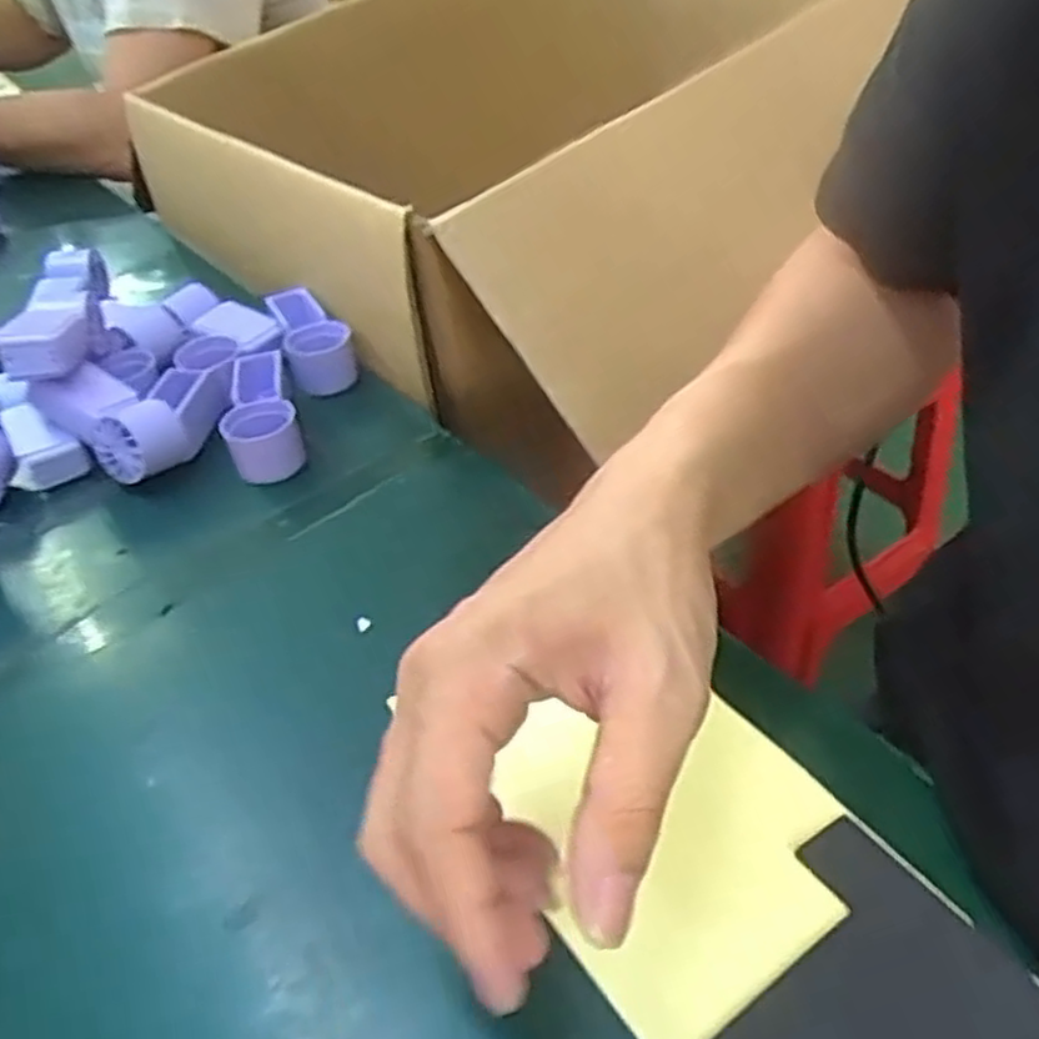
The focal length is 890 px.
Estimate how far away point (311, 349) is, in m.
0.557
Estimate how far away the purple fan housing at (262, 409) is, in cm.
51.9
